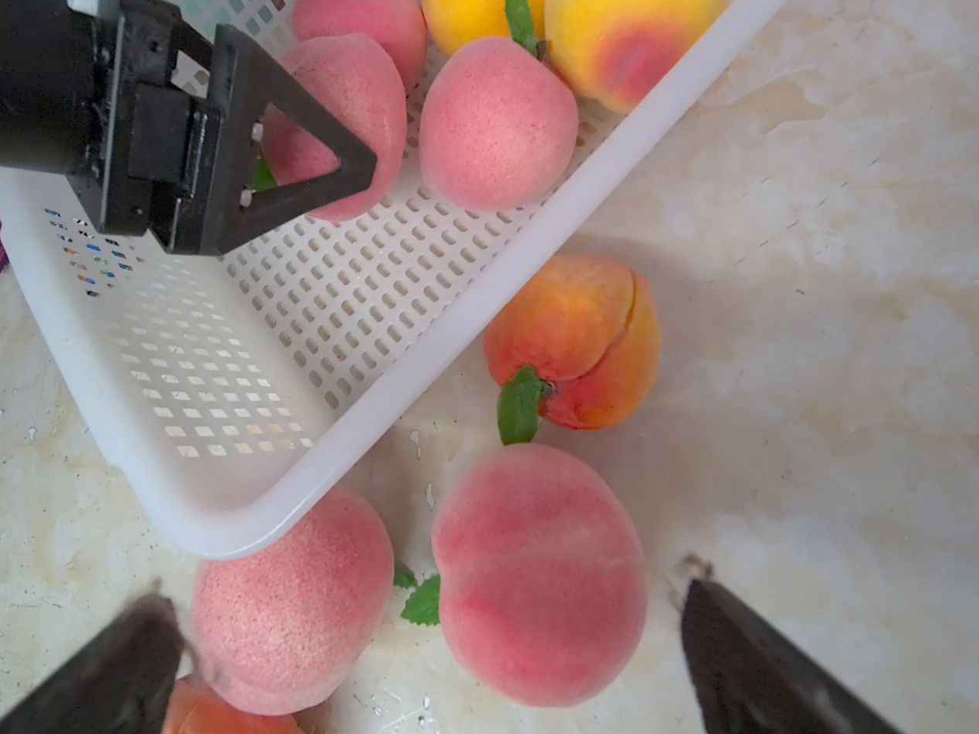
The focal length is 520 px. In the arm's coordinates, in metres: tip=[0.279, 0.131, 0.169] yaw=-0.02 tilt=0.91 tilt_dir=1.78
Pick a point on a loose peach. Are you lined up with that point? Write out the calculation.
Loose peach: at (539, 575)
Spot straight below the gripper: (505, 598)
Gap right in the picture ≈ 0.011 m
Gap up in the picture ≈ 0.006 m
Picture right, in the arm's axes = (cos(yaw), sin(yaw)) = (cos(-0.02), sin(-0.02)) = (1.000, -0.020)
Picture up, in the arm's axes = (-sin(yaw), cos(yaw)) = (0.020, 1.000)
Move = gap right · picture right + gap up · picture up = 0.011 · (1.000, -0.020) + 0.006 · (0.020, 1.000) = (0.011, 0.006) m
Goal = tip + move = (0.279, 0.131) + (0.011, 0.006) = (0.290, 0.137) m
Distance to move = √(0.011² + 0.006²) = 0.013 m
Lined up (within 0.02 m)? 0.013 < 0.02, so yes
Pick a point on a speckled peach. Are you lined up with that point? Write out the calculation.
Speckled peach: at (294, 598)
Spot straight below the gripper: (505, 598)
Gap right in the picture ≈ -0.074 m
Gap up in the picture ≈ -0.001 m
Picture right, in the arm's axes = (cos(yaw), sin(yaw)) = (cos(-0.02), sin(-0.02)) = (1.000, -0.020)
Picture up, in the arm's axes = (-sin(yaw), cos(yaw)) = (0.020, 1.000)
Move = gap right · picture right + gap up · picture up = -0.074 · (1.000, -0.020) + (-0.001) · (0.020, 1.000) = (-0.074, 0.000) m
Goal = tip + move = (0.279, 0.131) + (-0.074, 0.000) = (0.205, 0.131) m
Distance to move = √((-0.074)² + 0.000²) = 0.074 m
Lined up (within 0.02 m)? 0.074 ≥ 0.02, so no
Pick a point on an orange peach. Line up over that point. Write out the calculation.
Orange peach: at (576, 346)
Spot straight below the gripper: (505, 598)
Gap right in the picture ≈ 0.030 m
Gap up in the picture ≈ 0.082 m
Picture right, in the arm's axes = (cos(yaw), sin(yaw)) = (cos(-0.02), sin(-0.02)) = (1.000, -0.020)
Picture up, in the arm's axes = (-sin(yaw), cos(yaw)) = (0.020, 1.000)
Move = gap right · picture right + gap up · picture up = 0.030 · (1.000, -0.020) + 0.082 · (0.020, 1.000) = (0.032, 0.081) m
Goal = tip + move = (0.279, 0.131) + (0.032, 0.081) = (0.311, 0.212) m
Distance to move = √(0.032² + 0.081²) = 0.087 m
Already lined up (within 0.02 m)? 0.087 ≥ 0.02, so no
